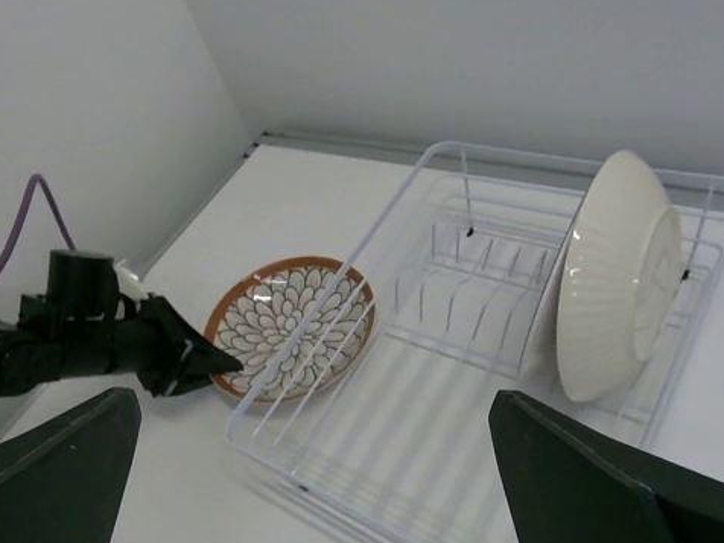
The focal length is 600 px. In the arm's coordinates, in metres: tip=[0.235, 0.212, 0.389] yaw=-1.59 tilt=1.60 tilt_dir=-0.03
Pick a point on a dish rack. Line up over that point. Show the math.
Dish rack: pixel (385, 450)
Where the gripper would land: below the image
Offset right in the image ≈ -0.065 m
Offset up in the image ≈ 0.211 m
Image right, in the arm's axes = (cos(yaw), sin(yaw)) = (cos(-1.59), sin(-1.59)) = (-0.019, -1.000)
Image up, in the arm's axes = (-sin(yaw), cos(yaw)) = (1.000, -0.019)
Move = offset right × image right + offset up × image up = -0.065 × (-0.019, -1.000) + 0.211 × (1.000, -0.019) = (0.212, 0.061) m
New position = tip + move = (0.235, 0.212) + (0.212, 0.061) = (0.447, 0.273) m
Length of the move = √(0.212² + 0.061²) = 0.221 m
Lined up already (within 0.02 m)? 0.221 ≥ 0.02, so no
